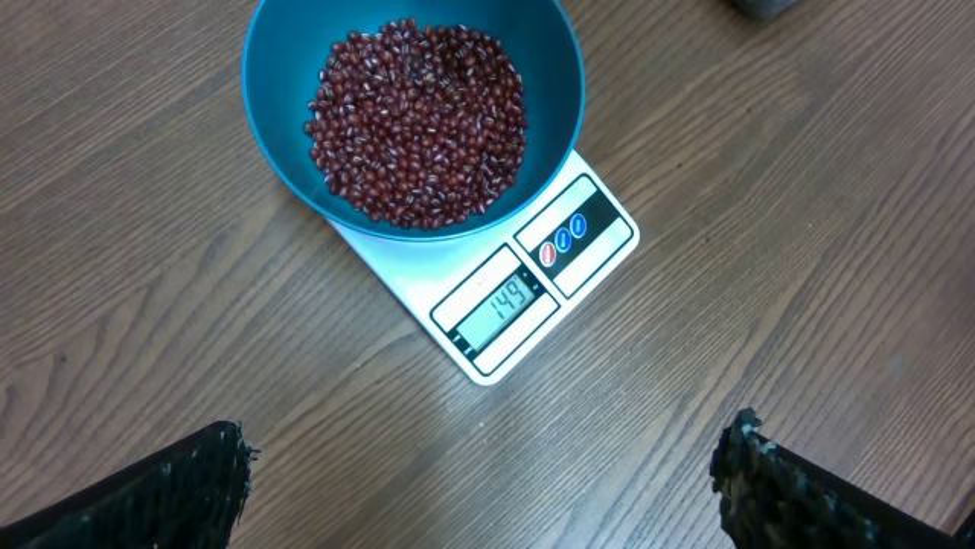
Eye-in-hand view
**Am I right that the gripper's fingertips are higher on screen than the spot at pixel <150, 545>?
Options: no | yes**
yes

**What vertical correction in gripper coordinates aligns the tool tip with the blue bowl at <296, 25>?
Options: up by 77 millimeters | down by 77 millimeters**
up by 77 millimeters

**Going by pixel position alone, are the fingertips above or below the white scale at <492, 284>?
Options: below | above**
below

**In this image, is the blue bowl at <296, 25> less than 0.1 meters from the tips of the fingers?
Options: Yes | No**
No

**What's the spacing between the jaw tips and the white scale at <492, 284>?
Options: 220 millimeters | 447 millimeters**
220 millimeters

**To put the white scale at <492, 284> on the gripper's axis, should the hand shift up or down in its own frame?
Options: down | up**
down

